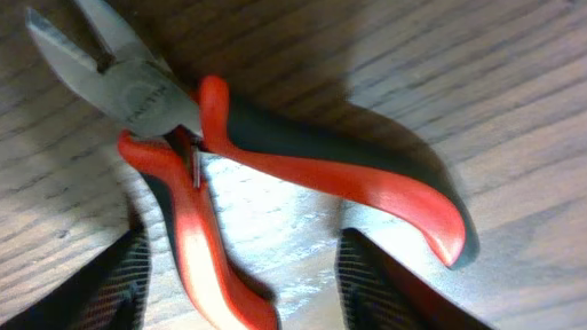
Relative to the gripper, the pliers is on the left.
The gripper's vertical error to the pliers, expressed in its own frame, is 4.4 cm up.
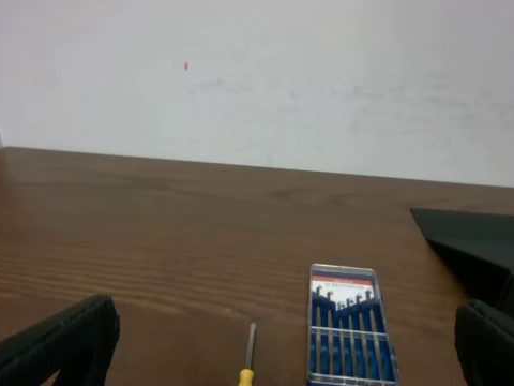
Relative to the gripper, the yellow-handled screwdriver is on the left.
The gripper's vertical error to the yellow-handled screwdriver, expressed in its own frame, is 17.6 cm down.
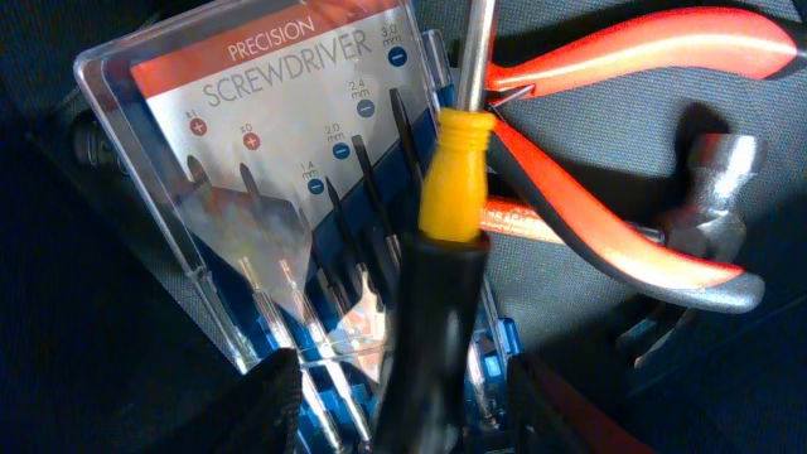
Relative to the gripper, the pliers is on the right.
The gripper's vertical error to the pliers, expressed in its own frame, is 7.0 cm up.
